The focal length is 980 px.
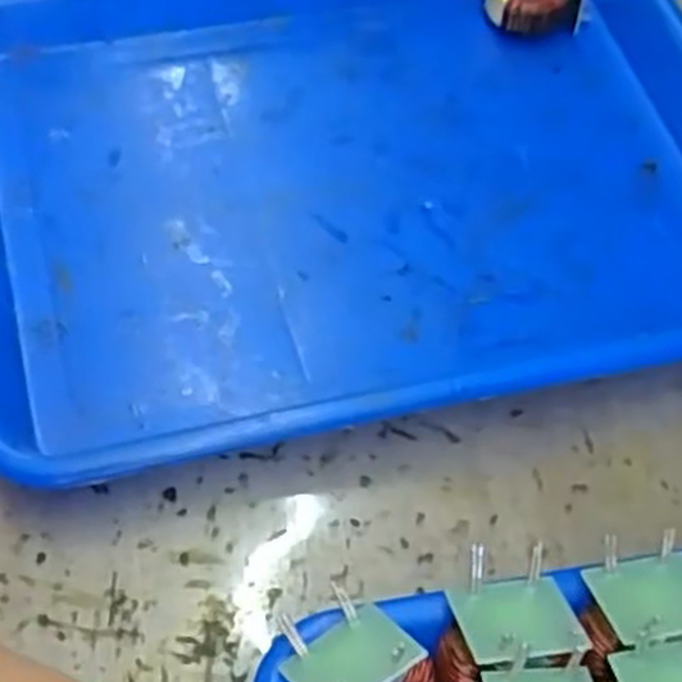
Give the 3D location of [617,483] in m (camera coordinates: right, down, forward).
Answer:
(0.101, 0.054, 0.368)

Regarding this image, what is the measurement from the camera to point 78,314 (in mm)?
385

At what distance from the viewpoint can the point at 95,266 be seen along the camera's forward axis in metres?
0.400

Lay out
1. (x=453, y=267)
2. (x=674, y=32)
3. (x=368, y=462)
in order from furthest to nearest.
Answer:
(x=674, y=32), (x=453, y=267), (x=368, y=462)

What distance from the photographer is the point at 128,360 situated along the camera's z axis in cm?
37.6

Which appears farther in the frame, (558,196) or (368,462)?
(558,196)

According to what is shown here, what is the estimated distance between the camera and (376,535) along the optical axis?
1.138 feet

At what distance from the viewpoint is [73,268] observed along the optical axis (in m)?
0.397

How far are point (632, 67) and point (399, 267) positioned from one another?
165 mm

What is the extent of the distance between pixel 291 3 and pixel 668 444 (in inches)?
10.58

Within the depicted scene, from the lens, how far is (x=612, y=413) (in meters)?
0.385

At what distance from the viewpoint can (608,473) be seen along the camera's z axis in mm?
370

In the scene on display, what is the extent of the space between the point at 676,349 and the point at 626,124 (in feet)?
0.463

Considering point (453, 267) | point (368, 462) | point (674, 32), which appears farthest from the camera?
point (674, 32)

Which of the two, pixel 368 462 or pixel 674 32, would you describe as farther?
pixel 674 32

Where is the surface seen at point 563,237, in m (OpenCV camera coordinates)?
(0.092, -0.042, 0.429)

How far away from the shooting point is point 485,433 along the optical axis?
0.376 m

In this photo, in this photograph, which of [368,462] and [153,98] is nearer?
[368,462]

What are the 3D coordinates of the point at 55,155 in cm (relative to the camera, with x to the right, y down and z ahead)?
(-12.5, -8.0, 43.3)

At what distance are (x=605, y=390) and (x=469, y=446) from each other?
0.061 m

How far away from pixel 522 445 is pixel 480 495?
0.030 m

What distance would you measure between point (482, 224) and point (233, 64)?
0.144 m

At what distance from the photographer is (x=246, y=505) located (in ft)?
1.144
